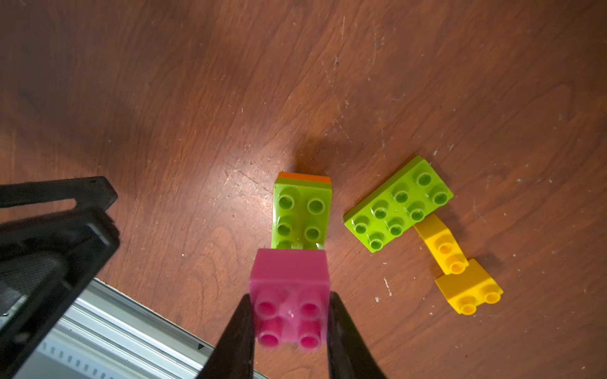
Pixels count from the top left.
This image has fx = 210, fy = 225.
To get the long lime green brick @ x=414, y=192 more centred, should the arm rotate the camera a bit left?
no
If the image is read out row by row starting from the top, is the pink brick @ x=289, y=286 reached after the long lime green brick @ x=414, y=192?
yes
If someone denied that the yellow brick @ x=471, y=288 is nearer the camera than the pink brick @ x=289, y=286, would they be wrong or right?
right
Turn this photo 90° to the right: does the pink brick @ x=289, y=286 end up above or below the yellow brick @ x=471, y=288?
above
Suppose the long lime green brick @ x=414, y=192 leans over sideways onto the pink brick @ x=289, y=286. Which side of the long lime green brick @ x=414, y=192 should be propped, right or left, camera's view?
left
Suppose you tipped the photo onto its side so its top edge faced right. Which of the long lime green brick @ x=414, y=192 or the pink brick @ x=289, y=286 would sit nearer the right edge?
the long lime green brick
